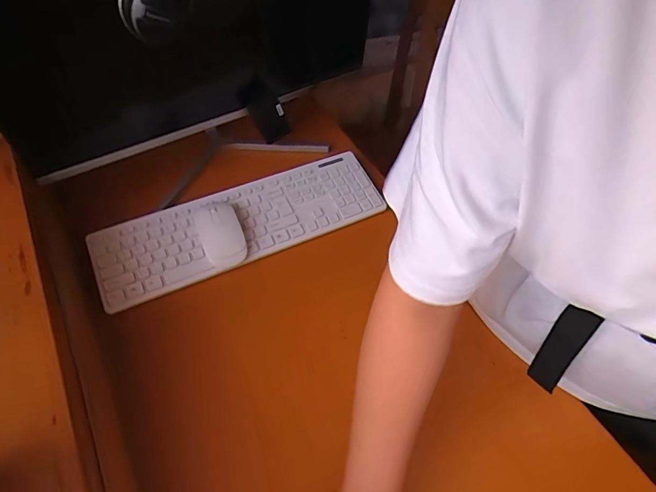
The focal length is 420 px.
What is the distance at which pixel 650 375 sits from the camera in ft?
1.296

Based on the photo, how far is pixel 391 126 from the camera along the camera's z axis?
4.227ft

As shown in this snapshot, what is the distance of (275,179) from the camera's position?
0.678 m

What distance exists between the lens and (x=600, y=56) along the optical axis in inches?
6.72

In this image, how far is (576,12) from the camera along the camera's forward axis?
0.164 metres

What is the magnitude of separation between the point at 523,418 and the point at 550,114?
53.2 centimetres

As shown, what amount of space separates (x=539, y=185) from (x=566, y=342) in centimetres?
25.9

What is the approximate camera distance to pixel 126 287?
0.564 metres

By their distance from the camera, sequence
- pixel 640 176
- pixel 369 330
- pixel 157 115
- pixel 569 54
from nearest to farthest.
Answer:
1. pixel 569 54
2. pixel 640 176
3. pixel 369 330
4. pixel 157 115

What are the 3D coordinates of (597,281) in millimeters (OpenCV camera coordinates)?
(170, 22, 259)

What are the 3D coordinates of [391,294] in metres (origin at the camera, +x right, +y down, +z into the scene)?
(0.054, 0.042, 0.354)

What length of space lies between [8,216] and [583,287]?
0.585m

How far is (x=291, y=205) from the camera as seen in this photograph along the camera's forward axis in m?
0.658

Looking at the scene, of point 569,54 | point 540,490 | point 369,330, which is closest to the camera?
point 569,54

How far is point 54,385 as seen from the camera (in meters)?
0.383

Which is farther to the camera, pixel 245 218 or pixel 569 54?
pixel 245 218

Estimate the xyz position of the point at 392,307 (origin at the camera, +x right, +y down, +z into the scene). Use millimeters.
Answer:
(54, 52, 351)

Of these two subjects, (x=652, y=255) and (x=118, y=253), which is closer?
(x=652, y=255)

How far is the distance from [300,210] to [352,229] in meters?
0.087

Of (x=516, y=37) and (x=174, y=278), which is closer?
(x=516, y=37)

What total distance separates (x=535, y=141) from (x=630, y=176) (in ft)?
0.158

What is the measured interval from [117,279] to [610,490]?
2.307ft

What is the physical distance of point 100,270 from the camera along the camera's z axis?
0.573 m
